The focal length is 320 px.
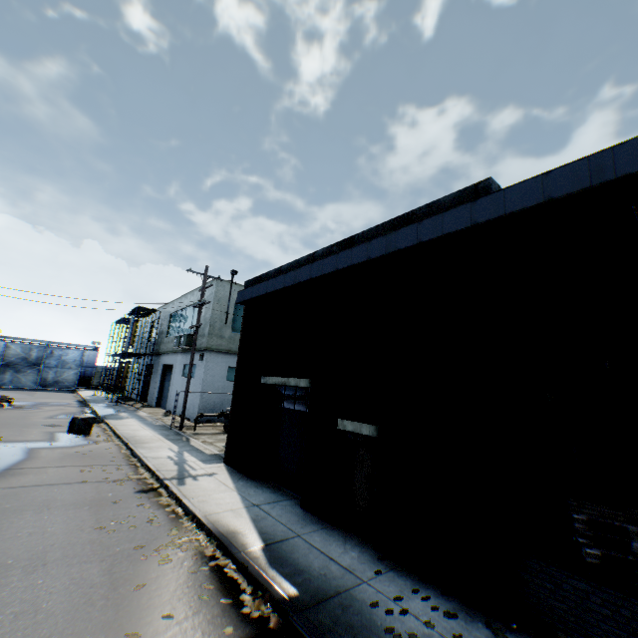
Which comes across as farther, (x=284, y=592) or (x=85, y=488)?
(x=85, y=488)

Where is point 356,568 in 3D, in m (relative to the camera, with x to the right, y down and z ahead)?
(0.66, 4.44, 5.67)

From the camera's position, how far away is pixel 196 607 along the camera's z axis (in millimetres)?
4680

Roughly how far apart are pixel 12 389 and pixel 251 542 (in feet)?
156

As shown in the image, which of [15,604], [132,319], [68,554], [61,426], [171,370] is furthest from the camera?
[132,319]

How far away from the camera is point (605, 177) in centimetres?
350

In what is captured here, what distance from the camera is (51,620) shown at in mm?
4227

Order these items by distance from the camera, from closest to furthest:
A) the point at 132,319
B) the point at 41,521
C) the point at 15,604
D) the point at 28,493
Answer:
1. the point at 15,604
2. the point at 41,521
3. the point at 28,493
4. the point at 132,319

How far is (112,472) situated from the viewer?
10.5m

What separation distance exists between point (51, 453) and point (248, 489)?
8.66m

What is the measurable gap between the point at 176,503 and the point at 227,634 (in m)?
4.72

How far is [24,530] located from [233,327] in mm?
17273

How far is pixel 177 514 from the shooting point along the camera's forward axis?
304 inches

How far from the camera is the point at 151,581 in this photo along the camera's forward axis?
17.0 feet

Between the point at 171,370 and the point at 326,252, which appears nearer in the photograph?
the point at 326,252

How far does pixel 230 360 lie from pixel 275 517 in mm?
16289

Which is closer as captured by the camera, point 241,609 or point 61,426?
point 241,609

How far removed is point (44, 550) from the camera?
579 cm

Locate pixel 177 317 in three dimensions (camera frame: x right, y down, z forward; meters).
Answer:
(-12.80, -0.14, 28.94)

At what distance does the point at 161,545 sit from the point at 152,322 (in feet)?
100

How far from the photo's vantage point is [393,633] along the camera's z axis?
4.22 metres

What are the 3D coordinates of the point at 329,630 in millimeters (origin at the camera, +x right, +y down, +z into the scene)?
(137, 4082, 4180)

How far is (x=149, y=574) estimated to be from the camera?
5348mm
